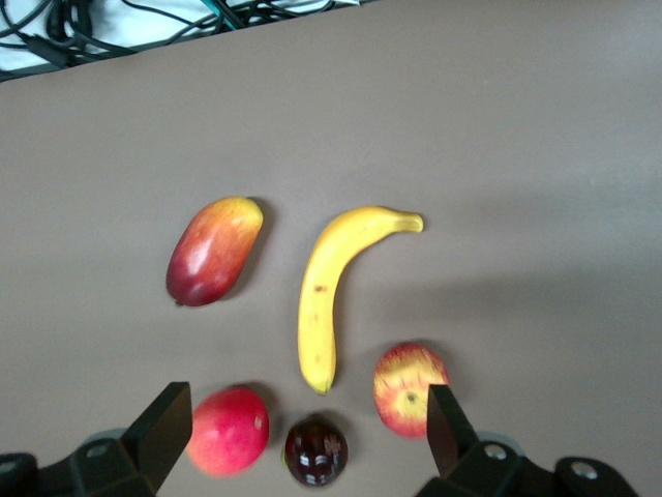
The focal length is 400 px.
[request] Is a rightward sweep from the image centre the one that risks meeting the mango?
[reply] No.
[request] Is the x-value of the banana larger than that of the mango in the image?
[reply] Yes.
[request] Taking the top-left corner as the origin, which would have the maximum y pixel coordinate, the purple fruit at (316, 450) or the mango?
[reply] The purple fruit.
